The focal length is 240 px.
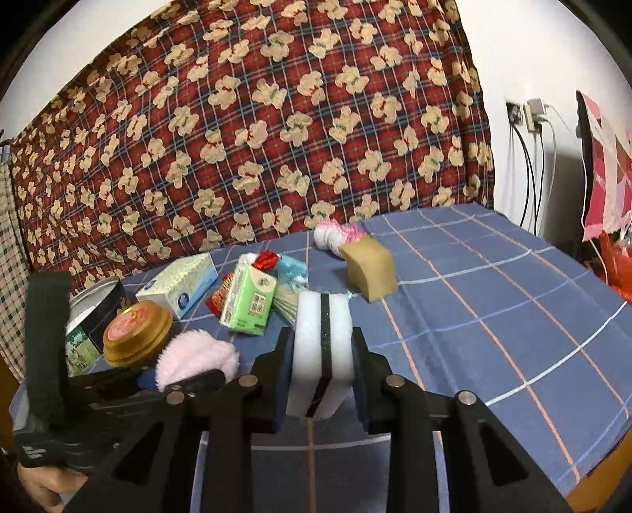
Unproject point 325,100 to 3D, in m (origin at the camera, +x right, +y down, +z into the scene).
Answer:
(0.014, -0.372, 0.430)

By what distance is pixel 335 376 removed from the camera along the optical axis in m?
0.09

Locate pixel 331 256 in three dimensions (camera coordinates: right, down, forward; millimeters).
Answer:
(21, -26, 416)

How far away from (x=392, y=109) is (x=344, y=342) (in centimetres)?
53.8

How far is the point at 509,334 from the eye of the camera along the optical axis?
7.11 inches

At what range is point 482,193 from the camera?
1.660ft

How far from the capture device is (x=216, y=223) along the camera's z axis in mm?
538

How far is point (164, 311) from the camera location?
269 millimetres

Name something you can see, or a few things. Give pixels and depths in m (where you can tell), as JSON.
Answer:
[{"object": "green tissue pack", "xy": [250, 304], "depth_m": 0.244}, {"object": "dark tin", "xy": [98, 309]}, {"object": "tissue box", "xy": [182, 284], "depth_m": 0.336}, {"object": "yellow sponge", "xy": [371, 268], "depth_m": 0.261}, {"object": "gold tin", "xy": [136, 331], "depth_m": 0.219}]

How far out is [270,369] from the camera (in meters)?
0.08

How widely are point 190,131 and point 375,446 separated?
0.60m

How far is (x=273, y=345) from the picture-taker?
0.25 meters

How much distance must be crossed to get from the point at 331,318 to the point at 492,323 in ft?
0.65

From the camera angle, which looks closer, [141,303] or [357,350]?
[357,350]

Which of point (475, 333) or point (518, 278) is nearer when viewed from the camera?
point (475, 333)

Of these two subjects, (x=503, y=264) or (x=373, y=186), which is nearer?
(x=503, y=264)

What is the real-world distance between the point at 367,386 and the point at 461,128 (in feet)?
2.12

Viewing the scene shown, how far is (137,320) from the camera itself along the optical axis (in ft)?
0.79
